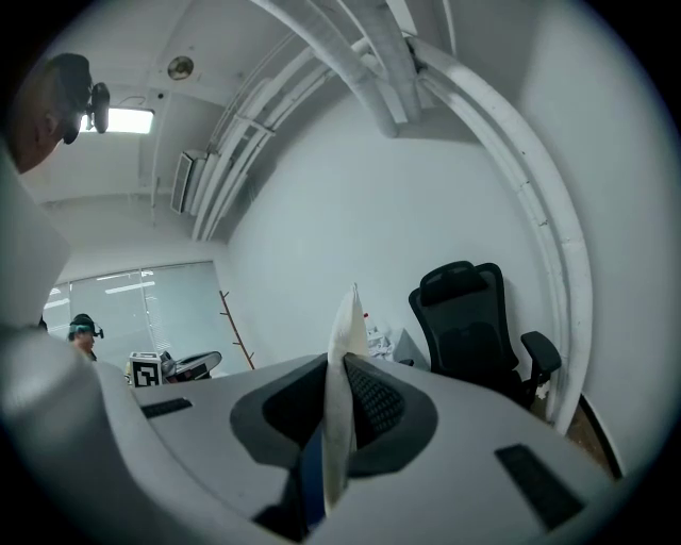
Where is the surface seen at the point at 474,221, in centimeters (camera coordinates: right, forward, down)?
(74.0, 72.3, -29.5)

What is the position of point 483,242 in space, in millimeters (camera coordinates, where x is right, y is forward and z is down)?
(789, 711, -182)

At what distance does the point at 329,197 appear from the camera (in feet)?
3.872

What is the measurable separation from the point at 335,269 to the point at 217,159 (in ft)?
5.290

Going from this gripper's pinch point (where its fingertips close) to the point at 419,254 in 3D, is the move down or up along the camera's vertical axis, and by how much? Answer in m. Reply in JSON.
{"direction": "up", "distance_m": 0.174}

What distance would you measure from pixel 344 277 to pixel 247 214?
5.194 ft

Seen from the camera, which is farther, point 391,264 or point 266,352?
point 266,352

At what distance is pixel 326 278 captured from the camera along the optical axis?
1.295 m

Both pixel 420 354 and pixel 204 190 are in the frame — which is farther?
pixel 204 190

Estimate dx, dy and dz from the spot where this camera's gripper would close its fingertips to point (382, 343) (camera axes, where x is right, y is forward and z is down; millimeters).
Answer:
(223, 673, 297)

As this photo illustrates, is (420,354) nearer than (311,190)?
Yes

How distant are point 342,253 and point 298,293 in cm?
60.8

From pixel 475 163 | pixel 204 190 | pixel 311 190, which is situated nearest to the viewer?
pixel 475 163

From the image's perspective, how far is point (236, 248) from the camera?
6.824 feet

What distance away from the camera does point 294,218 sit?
1399mm

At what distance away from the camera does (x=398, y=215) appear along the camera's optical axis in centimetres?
94.0

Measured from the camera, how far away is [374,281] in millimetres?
1087

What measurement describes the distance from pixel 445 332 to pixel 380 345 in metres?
0.366

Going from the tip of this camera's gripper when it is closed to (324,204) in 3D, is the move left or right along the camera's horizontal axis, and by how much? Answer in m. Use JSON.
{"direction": "left", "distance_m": 0.123}

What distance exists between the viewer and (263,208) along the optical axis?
163.3cm

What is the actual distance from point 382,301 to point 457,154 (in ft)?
3.420

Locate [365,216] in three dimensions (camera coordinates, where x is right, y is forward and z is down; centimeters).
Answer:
(17.0, 105.5, -39.8)

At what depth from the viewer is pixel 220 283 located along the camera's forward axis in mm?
2054

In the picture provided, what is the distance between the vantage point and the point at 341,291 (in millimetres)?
1240

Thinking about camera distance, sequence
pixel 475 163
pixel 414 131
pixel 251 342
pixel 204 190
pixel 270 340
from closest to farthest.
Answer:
pixel 475 163
pixel 414 131
pixel 204 190
pixel 270 340
pixel 251 342

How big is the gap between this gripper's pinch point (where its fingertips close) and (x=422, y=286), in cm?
82.7

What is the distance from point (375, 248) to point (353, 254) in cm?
16.5
